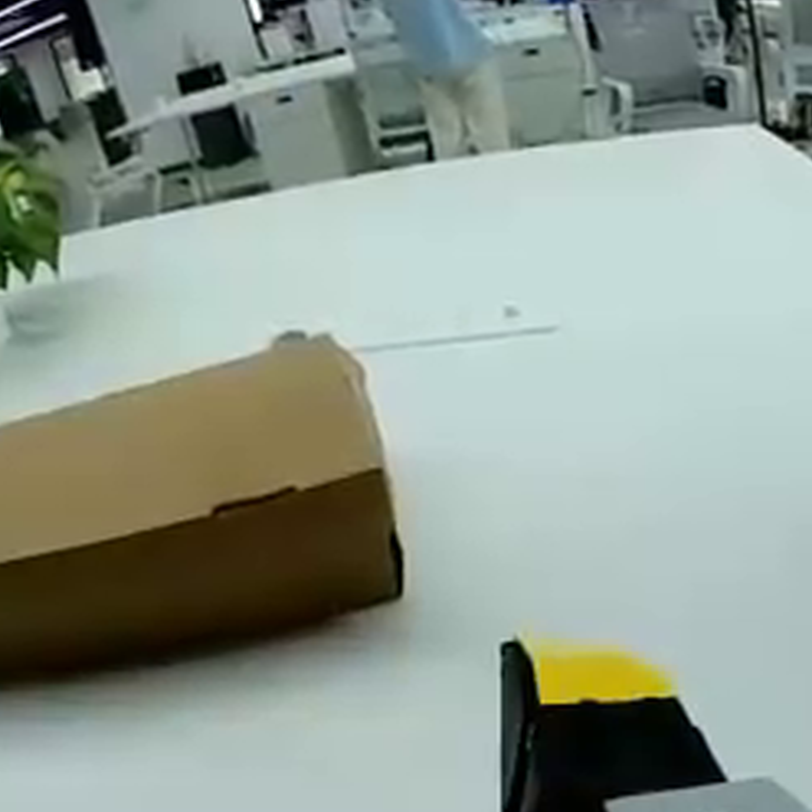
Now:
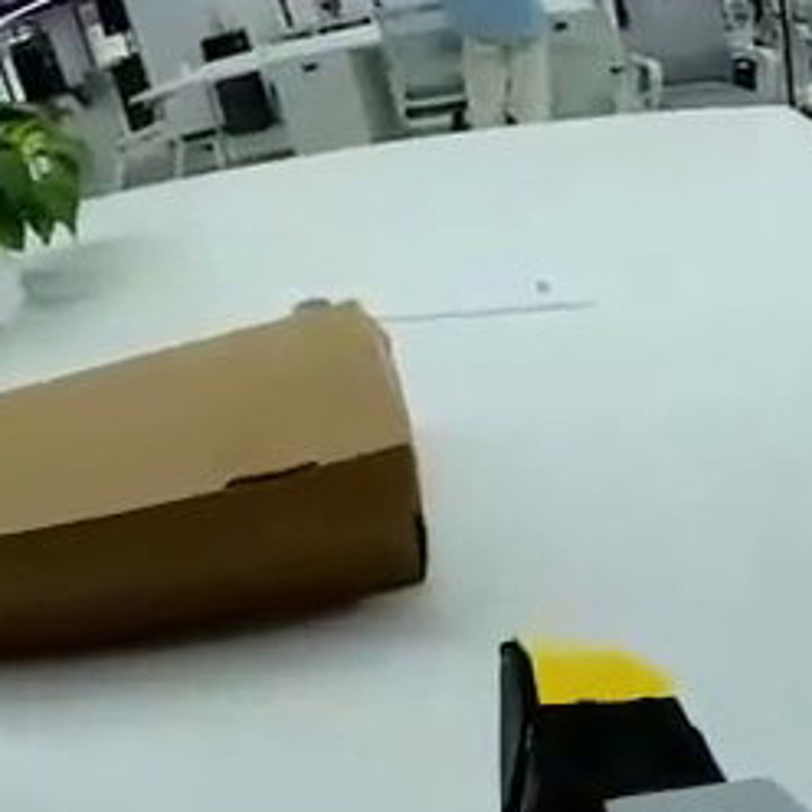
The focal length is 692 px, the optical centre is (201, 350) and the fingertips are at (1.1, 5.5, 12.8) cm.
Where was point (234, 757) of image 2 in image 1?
[223, 769]
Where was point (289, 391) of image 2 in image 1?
[269, 421]
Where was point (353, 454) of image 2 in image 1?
[330, 478]
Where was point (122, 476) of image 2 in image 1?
[112, 504]
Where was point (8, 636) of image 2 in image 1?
[3, 659]
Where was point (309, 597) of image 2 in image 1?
[289, 615]
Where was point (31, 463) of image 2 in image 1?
[25, 494]
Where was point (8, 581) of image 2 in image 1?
[3, 606]
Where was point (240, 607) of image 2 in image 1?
[226, 626]
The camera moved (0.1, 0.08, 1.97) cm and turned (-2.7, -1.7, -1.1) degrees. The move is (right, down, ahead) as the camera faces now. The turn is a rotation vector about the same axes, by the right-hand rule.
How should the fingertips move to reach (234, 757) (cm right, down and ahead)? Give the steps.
Match in image 1: (223, 769)
Lens distortion: too large to triangulate
Depth by eye ≈ 26.5 cm
Right of the camera ≈ 1.4 cm
Down from the camera ≈ 17.8 cm
From the fingertips = (right, down, depth) - fingertips = (1.4, 17.8, 26.5) - (1.1, 5.5, 12.8) = (0.3, 12.3, 13.7) cm
Between the fingers? no
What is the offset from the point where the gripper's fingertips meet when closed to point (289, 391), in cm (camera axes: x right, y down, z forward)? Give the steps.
Match in image 1: (269, 421)
Lens distortion: small
Corrected for the turn = (269, 421) rotated by (2.7, 1.7, 1.1) degrees = (288, 390)
Parallax in x = 288 - 289 = -1 px, too small to triangulate
Depth by eye ≈ 34.3 cm
Right of the camera = (x - centre x) * depth / focal length = (289 - 201) * 34.3 / 692 = 4.4 cm
Down from the camera = (y - centre y) * depth / focal length = (391 - 350) * 34.3 / 692 = 2.0 cm
From the fingertips = (right, down, depth) - fingertips = (4.4, 2.0, 34.3) - (1.1, 5.5, 12.8) = (3.3, -3.5, 21.5) cm
Between the fingers? no
